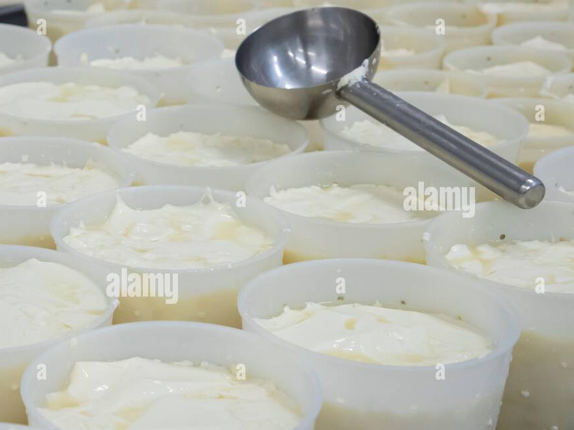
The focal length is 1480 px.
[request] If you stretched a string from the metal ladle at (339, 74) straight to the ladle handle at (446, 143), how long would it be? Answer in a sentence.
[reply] The vector from the metal ladle at (339, 74) to the ladle handle at (446, 143) has a length of 13cm.
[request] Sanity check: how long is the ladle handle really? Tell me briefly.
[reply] The maximum extent of the ladle handle is roughly 11cm.
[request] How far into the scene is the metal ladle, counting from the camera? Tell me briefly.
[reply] The scene depth at the metal ladle is 81cm.
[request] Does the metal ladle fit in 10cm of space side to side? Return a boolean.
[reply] true
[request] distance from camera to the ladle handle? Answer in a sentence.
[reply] The distance between the lens and the ladle handle is 69cm.
